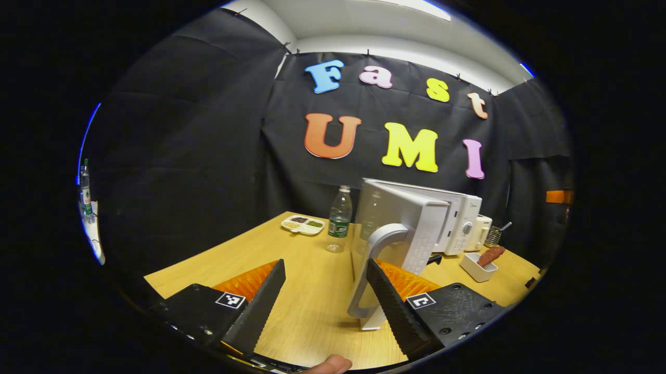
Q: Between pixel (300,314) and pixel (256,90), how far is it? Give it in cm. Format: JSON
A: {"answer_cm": 104.1}
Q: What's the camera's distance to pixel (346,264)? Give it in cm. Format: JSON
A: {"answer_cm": 38.2}
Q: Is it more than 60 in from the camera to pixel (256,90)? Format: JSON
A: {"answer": false}
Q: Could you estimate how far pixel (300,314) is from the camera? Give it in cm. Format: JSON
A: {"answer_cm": 19.3}
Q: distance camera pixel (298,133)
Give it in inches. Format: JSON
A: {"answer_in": 32.9}
